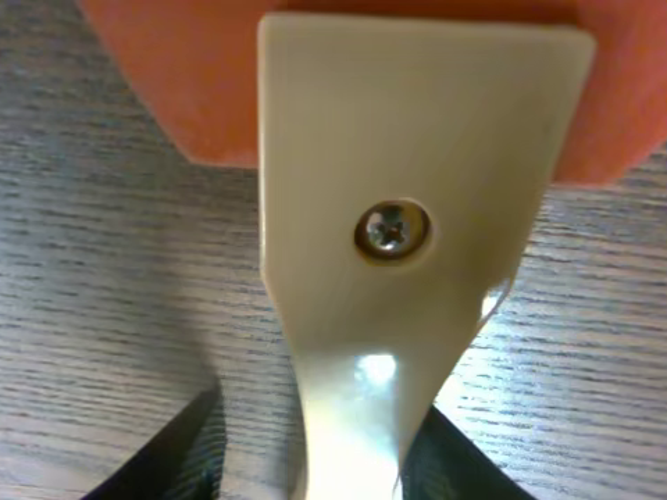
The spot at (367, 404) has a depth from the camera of 7.4 cm.
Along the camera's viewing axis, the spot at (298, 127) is 5.0 cm out.
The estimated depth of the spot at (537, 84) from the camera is 4.7 cm.
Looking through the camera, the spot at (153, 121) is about 6.7 cm away.
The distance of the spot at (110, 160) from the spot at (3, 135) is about 1.7 cm.
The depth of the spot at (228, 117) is 5.2 cm.
